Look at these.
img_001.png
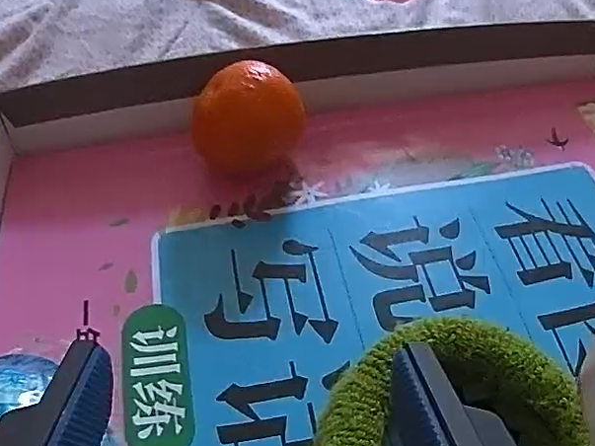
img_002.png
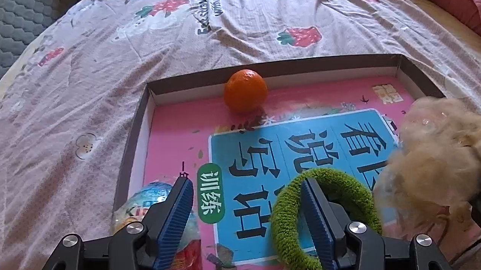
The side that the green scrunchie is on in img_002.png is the right.
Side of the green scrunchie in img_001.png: right.
